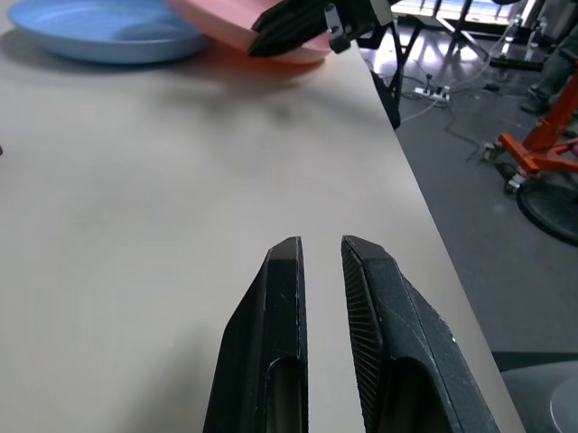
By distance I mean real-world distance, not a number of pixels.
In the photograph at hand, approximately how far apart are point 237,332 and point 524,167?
1.864 m

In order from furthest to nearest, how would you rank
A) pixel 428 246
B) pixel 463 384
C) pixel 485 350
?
pixel 428 246 → pixel 485 350 → pixel 463 384

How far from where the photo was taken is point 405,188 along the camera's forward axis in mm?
230

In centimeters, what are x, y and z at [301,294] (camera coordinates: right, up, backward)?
(0.2, -1.5, -7.0)

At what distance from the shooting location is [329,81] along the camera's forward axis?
0.348 metres

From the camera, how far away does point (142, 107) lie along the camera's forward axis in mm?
266

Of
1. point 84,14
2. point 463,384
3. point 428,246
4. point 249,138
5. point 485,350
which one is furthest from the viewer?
point 84,14

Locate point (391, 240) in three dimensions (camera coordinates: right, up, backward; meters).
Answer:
(0.055, -0.012, -0.192)

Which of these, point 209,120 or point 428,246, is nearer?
point 428,246

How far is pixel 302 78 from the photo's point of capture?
1.127 feet

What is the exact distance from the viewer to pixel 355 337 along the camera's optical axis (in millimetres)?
78

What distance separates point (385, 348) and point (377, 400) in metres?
0.011

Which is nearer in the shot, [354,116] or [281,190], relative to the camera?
[281,190]

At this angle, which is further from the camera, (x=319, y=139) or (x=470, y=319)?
(x=319, y=139)

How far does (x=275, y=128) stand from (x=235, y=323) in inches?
8.47

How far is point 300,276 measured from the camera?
0.075m

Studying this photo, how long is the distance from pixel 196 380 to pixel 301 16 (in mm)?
264

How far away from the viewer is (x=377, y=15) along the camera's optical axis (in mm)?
255

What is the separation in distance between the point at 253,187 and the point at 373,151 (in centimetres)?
10.1

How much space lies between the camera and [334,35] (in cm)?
25.9

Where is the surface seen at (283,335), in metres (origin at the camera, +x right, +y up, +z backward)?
(-0.001, -0.020, -0.061)

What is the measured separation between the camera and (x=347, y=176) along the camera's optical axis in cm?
23.1

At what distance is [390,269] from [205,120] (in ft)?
0.726
